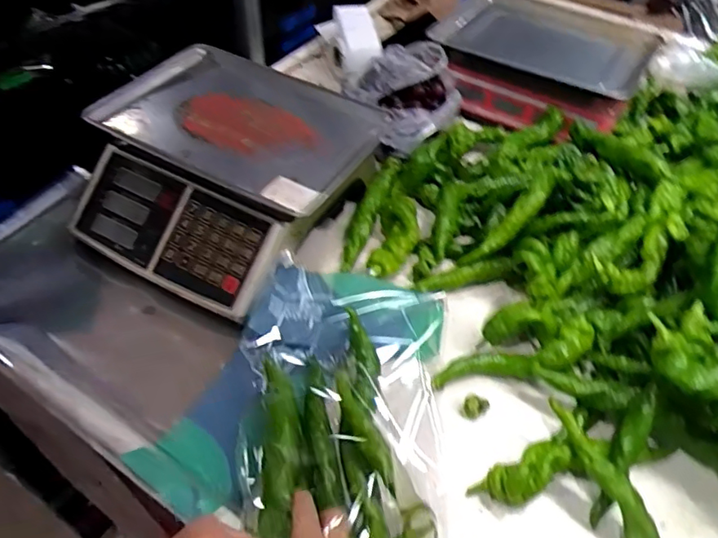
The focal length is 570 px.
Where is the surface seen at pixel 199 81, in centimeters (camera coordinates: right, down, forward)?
(-22.5, -26.5, 79.7)

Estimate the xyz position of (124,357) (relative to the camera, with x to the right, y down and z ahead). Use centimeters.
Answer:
(-26.6, 10.1, 64.3)

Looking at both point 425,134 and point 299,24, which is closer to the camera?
point 425,134

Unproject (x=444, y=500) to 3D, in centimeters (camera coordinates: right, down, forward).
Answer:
(8.1, 22.1, 54.1)

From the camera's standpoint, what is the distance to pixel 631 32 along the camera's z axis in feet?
3.031

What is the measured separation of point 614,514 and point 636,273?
0.870 ft

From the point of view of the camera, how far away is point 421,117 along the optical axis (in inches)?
31.97

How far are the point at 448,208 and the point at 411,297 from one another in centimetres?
14.2

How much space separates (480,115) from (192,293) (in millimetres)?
520

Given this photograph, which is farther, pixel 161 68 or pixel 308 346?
pixel 161 68

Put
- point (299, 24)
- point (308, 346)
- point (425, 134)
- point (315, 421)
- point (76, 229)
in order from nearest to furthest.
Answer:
1. point (315, 421)
2. point (308, 346)
3. point (76, 229)
4. point (425, 134)
5. point (299, 24)

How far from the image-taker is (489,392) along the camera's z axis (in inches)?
24.16

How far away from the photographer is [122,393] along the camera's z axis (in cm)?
60.4

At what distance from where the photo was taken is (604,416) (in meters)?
0.595

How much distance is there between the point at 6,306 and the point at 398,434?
0.491 meters

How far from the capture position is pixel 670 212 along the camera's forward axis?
26.25 inches

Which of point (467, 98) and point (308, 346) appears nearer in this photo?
point (308, 346)

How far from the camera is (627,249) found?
677 mm

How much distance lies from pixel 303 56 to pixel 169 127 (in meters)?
0.416

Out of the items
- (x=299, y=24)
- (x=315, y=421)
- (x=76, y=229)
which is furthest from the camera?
(x=299, y=24)

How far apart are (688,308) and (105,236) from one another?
664 millimetres

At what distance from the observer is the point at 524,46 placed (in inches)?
38.04

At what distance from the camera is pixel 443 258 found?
0.714 meters
